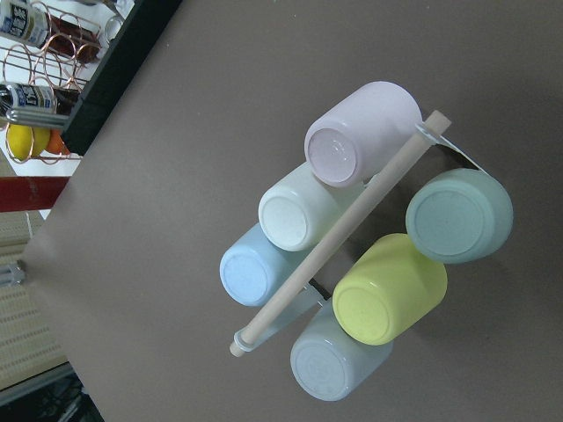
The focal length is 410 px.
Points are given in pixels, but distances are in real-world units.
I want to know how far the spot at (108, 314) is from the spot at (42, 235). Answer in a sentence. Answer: The Euclidean distance from the spot at (108, 314) to the spot at (42, 235) measures 20.8 centimetres.
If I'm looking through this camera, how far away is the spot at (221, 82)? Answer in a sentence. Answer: The camera sees the spot at (221, 82) at a depth of 54.1 centimetres.
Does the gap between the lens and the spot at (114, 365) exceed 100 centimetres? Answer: nope
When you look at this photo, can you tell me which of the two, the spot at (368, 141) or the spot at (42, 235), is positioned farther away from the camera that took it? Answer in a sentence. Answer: Given the spot at (368, 141) and the spot at (42, 235), the farther one from the lens is the spot at (42, 235).
